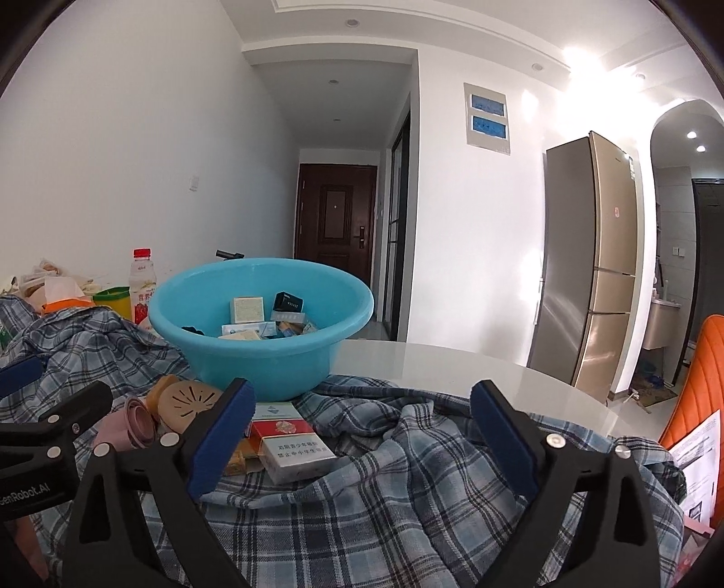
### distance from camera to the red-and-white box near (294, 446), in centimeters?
20.3 cm, roughly.

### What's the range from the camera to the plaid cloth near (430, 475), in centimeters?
That's 20.0 cm.

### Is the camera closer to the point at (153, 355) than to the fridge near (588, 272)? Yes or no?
yes

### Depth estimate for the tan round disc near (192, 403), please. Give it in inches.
About 8.6 in.

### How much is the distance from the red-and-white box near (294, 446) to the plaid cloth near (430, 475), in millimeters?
They're about 118 mm apart.

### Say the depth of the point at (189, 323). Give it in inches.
Its depth is about 14.3 in.

